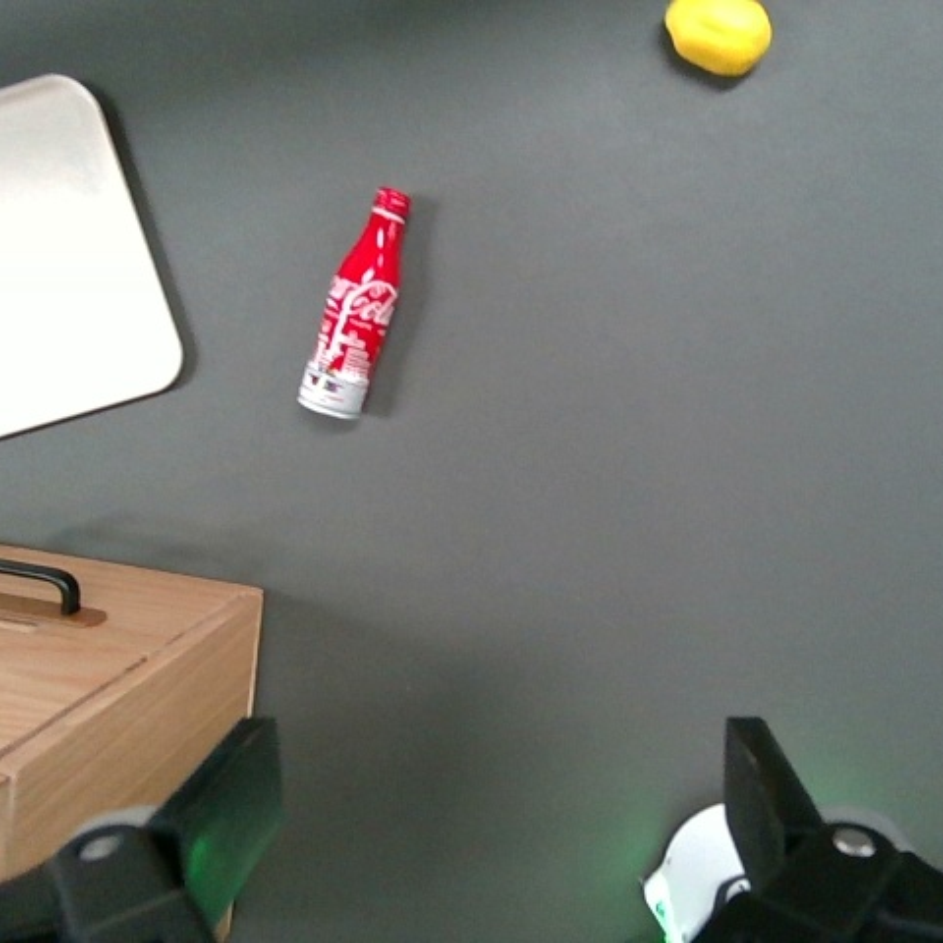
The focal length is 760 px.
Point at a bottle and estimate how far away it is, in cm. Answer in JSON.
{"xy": [364, 285], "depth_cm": 60.5}
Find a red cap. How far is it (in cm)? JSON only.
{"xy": [389, 201], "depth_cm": 60.8}
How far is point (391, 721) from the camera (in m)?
0.707
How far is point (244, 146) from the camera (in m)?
0.630
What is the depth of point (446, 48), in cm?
61.4
